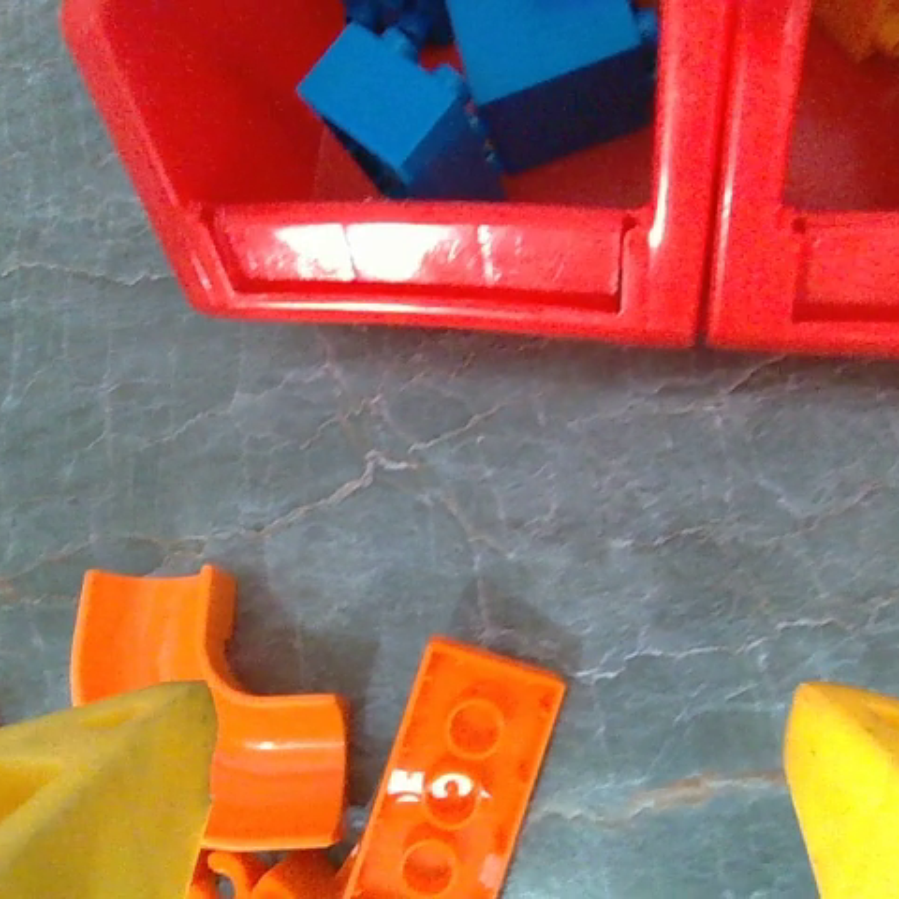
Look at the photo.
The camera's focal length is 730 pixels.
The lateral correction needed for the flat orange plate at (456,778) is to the left.
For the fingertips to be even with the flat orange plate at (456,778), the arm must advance 4.4 centimeters.
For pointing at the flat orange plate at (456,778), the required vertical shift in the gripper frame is down.
